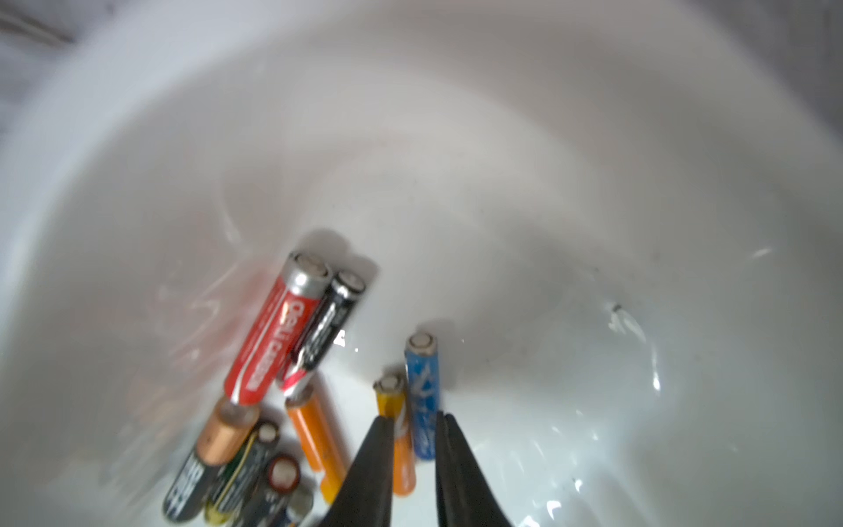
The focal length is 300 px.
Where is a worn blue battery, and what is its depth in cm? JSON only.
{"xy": [419, 352], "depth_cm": 9.5}
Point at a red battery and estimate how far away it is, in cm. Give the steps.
Position in the image: (303, 280)
Endpoints: (239, 404), (315, 256)
Apparent span = sqrt((315 - 239)^2 + (404 - 256)^2) = 166 px
Physical span: about 5.1 cm
Depth = focal length * physical span / apparent span = 300 * 5.1 / 166 = 9.2 cm
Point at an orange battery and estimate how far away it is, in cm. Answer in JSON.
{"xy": [390, 387], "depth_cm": 10.1}
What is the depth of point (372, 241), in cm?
9.1
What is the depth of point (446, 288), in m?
0.096
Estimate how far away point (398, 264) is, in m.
0.093
